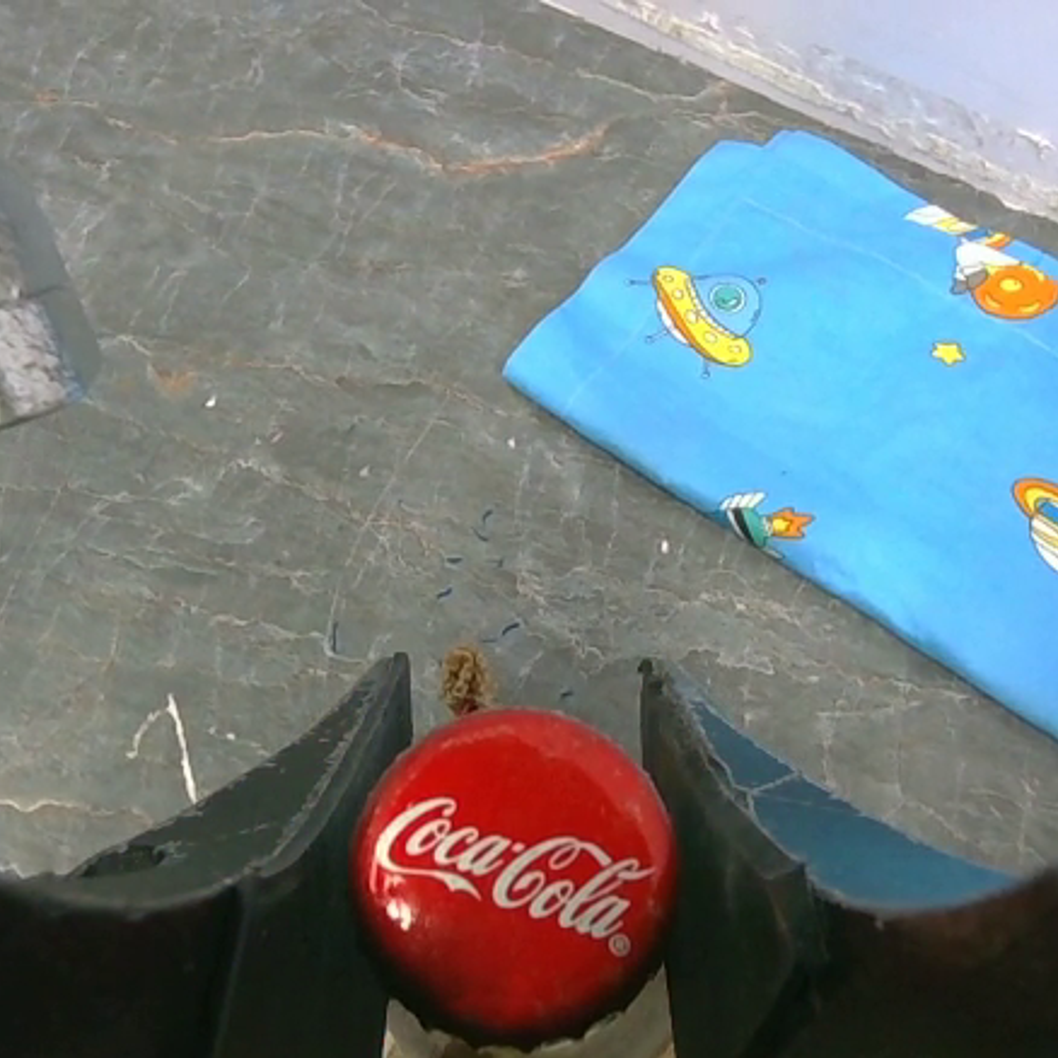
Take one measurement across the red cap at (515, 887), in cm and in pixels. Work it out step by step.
True span ≈ 3.2 cm
Edge pixels: (515, 708), (515, 1044)
Span in the image = 1044 - 708 = 336 px
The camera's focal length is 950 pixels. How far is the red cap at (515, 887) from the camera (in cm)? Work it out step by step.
Depth = focal length × true span / span in the image = 950 × 3.2 / 336 = 9.0 cm
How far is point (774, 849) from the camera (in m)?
0.079
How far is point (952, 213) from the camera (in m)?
0.405
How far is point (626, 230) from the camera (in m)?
0.407
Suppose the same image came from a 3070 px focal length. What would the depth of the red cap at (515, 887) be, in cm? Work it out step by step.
Depth = focal length × true span / span in the image = 3070 × 3.2 / 336 = 29.2 cm
